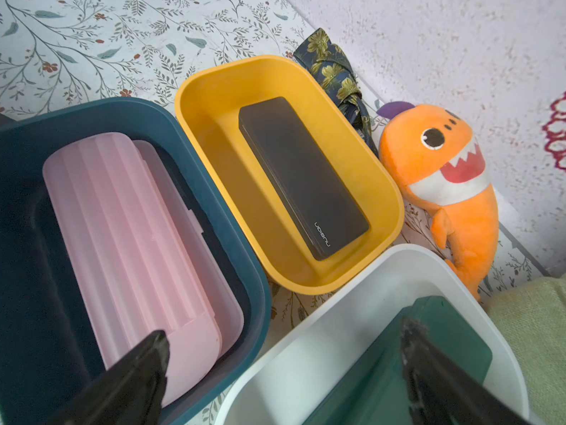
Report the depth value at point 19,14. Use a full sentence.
Relative to the camera, point 19,14 sits at a depth of 12.2 inches.
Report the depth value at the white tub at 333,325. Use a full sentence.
Relative to the camera, the white tub at 333,325 sits at a depth of 9.8 inches.
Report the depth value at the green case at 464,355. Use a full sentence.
Relative to the camera, the green case at 464,355 sits at a depth of 8.5 inches.
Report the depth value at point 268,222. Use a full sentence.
Relative to the camera, point 268,222 sits at a depth of 10.7 inches.
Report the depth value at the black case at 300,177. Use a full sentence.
Relative to the camera, the black case at 300,177 sits at a depth of 10.9 inches.
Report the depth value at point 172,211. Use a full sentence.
Relative to the camera, point 172,211 sits at a depth of 8.9 inches.
